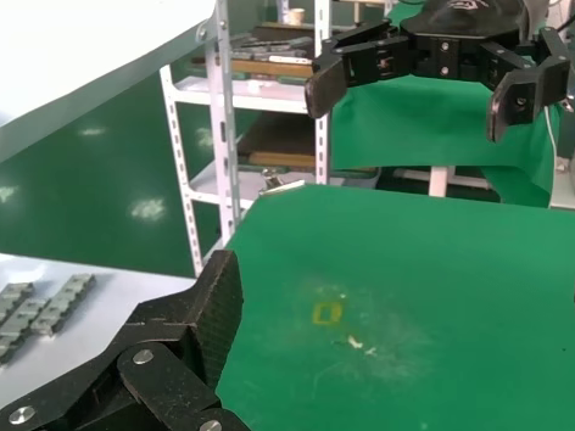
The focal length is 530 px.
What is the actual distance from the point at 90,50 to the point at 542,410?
50.5 centimetres

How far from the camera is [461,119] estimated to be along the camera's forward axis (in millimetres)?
1286

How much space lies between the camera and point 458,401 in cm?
47.1

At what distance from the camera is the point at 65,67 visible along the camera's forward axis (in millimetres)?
432

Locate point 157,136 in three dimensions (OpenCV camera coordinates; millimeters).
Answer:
(-683, -422, 3011)

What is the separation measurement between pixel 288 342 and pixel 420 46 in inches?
13.13

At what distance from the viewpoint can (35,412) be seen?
100 mm

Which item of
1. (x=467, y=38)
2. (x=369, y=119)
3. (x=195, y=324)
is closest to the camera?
(x=195, y=324)

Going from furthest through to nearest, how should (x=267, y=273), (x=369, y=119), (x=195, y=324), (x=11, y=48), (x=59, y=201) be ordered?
1. (x=59, y=201)
2. (x=369, y=119)
3. (x=267, y=273)
4. (x=11, y=48)
5. (x=195, y=324)

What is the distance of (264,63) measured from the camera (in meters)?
1.552

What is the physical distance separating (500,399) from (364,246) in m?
0.272

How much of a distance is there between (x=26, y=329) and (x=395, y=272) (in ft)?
1.564

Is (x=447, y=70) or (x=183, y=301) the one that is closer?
(x=183, y=301)

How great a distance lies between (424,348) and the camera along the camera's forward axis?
52.8cm

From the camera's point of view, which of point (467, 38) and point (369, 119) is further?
point (369, 119)

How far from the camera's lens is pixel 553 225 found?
0.714 metres

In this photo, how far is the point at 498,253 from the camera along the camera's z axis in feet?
2.171

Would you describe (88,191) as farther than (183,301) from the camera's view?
Yes

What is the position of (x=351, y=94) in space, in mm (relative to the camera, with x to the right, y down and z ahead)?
(160, -298, 1305)

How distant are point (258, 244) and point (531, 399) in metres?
0.375

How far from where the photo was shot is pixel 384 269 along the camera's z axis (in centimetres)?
64.4

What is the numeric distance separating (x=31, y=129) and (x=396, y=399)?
1.185ft

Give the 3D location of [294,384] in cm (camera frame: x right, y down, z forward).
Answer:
(0.7, 15.9, 50.0)
